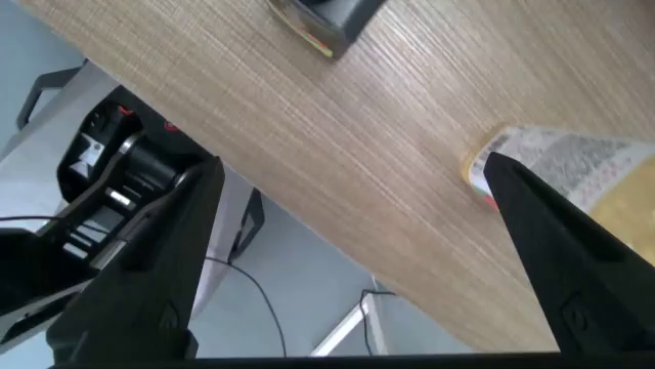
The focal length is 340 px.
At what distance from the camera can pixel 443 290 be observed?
29.0cm

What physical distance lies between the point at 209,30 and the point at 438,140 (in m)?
0.185

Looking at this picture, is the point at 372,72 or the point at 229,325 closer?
the point at 372,72

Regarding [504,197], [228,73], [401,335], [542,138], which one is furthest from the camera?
[401,335]

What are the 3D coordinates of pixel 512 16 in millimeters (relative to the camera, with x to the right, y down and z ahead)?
(133, -119, 236)

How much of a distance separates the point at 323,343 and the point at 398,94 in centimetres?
114.4

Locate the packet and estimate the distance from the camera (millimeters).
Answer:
[573,159], 172 millimeters

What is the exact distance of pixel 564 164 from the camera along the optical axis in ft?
0.574

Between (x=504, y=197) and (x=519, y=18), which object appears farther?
(x=519, y=18)

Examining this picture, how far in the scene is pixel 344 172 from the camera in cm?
26.0

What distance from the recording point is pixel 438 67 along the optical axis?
24.2 centimetres

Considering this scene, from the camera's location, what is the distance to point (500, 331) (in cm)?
30.3

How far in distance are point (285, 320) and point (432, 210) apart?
3.409ft

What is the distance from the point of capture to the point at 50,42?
884 mm

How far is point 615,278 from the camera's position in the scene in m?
0.067

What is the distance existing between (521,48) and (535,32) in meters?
0.014

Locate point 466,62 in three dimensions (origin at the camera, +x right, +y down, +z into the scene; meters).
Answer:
(0.102, -0.089, 0.242)

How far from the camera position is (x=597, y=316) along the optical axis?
6.9cm
